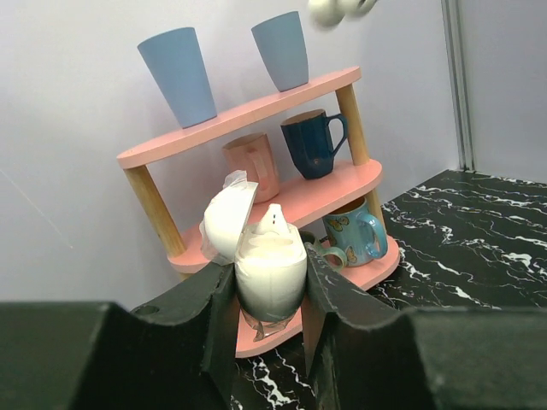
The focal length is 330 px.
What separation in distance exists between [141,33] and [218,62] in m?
0.136

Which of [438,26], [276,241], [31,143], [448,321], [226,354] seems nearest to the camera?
[448,321]

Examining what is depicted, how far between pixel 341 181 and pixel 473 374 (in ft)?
1.789

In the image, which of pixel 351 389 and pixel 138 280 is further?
pixel 138 280

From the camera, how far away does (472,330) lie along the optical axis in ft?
0.109

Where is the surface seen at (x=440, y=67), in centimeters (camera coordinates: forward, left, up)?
(83.6, -42.0, 35.8)

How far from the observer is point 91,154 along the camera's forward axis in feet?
1.858

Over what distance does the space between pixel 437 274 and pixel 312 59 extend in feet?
1.605

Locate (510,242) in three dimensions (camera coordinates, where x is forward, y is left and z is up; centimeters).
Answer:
(58.4, -41.8, -6.0)

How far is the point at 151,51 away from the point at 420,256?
1.865 ft

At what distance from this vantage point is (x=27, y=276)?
1.882ft

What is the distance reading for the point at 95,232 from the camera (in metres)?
0.600

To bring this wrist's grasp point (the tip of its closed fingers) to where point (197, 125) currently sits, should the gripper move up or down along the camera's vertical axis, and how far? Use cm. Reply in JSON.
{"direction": "up", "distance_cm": 14.2}

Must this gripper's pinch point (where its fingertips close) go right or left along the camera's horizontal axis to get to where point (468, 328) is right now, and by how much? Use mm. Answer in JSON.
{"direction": "right", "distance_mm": 22}

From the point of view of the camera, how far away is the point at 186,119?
1.658ft

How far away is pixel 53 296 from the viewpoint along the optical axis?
1.911ft

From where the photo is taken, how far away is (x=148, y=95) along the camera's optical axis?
578mm

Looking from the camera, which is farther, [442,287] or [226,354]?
[442,287]

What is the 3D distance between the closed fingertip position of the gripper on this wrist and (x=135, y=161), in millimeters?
325

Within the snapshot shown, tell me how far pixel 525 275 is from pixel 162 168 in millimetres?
632

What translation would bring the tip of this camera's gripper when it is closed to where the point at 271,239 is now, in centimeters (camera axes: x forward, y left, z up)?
(-4.0, -0.1, 0.9)

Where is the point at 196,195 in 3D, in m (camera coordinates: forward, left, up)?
(0.658, 0.155, 0.026)

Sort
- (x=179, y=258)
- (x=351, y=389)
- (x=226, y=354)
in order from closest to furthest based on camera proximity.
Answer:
(x=351, y=389)
(x=226, y=354)
(x=179, y=258)

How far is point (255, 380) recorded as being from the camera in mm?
494

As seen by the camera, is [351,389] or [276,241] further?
[276,241]

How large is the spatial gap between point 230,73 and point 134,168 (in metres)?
0.295

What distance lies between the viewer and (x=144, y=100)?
0.578 metres
